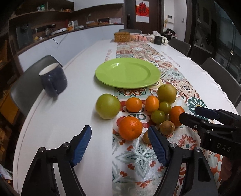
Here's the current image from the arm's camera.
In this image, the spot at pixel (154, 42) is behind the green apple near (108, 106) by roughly 23.7 in.
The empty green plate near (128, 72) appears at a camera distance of 12.1 in.
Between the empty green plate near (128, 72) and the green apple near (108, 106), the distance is 7.5 in.
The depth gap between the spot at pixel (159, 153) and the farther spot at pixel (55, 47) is 28.0 in.
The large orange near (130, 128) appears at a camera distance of 5.4 in.
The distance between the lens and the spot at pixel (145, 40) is 30.8 in.
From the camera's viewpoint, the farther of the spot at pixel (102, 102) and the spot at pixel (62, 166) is the spot at pixel (102, 102).
